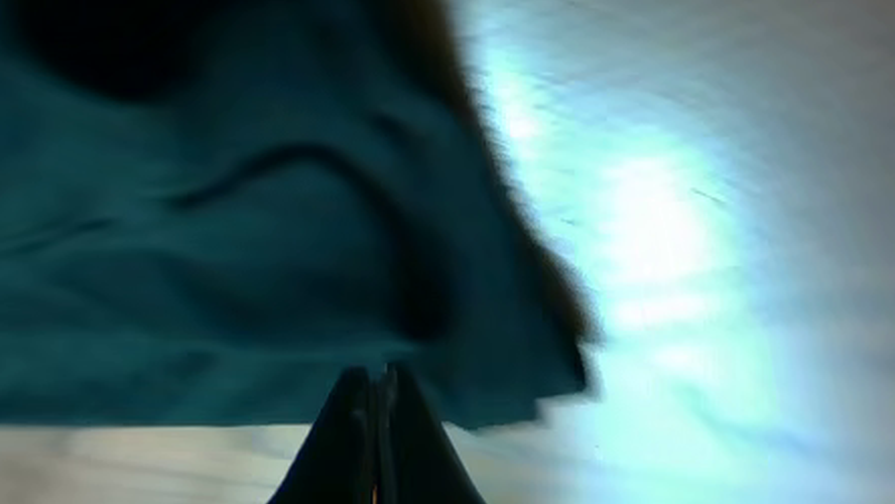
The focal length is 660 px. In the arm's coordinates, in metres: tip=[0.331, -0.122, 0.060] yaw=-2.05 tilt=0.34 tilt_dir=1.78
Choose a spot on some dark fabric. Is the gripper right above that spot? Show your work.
Dark fabric: pixel (146, 210)
Spot straight below the gripper: (458, 149)
Error right in the image ≈ -0.086 m
Error up in the image ≈ -0.036 m
Image right, in the arm's axes = (cos(yaw), sin(yaw)) = (cos(-2.05), sin(-2.05)) = (-0.461, -0.887)
Image up, in the arm's axes = (-sin(yaw), cos(yaw)) = (0.887, -0.461)
Move = error right * image right + error up * image up = -0.086 * (-0.461, -0.887) + (-0.036) * (0.887, -0.461) = (0.008, 0.093) m
Goal = tip + move = (0.331, -0.122) + (0.008, 0.093) = (0.339, -0.029) m
Distance to move = sqrt(0.008^2 + 0.093^2) = 0.093 m
Lined up (within 0.02 m)? 0.093 >= 0.02, so no
